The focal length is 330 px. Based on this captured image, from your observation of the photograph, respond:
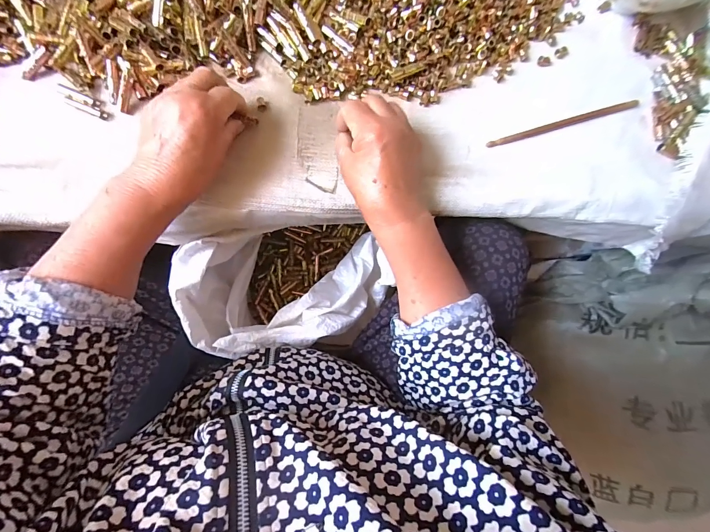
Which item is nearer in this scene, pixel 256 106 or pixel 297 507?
pixel 297 507

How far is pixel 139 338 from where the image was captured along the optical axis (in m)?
0.39

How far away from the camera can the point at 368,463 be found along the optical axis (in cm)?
22.8

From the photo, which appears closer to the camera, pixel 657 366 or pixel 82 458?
pixel 82 458

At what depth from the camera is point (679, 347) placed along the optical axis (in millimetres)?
535

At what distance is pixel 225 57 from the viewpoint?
340 millimetres

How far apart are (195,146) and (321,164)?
0.392ft

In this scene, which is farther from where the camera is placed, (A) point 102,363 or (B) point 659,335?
(B) point 659,335

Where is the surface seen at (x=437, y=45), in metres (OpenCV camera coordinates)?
(0.088, -0.235, 0.346)

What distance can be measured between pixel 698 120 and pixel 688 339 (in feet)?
1.26

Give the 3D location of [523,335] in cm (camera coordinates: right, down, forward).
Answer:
(32.5, 13.4, 62.6)

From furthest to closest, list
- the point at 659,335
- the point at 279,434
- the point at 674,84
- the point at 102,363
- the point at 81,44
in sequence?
the point at 659,335 > the point at 674,84 > the point at 81,44 > the point at 102,363 > the point at 279,434

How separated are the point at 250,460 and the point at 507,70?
0.44 m

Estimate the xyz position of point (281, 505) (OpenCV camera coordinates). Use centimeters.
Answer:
(-4.5, 14.7, 20.0)

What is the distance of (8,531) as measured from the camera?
0.582ft

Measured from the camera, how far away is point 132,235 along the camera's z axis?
0.25m

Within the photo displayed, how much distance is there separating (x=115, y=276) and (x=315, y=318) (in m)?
0.22

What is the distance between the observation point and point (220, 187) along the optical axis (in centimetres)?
32.7

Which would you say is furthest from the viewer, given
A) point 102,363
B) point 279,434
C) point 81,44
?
point 81,44

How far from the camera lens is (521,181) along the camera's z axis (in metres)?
0.34

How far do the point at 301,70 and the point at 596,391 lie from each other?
691 millimetres

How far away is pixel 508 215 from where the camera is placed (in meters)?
0.35

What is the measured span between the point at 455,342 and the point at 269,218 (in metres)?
0.22
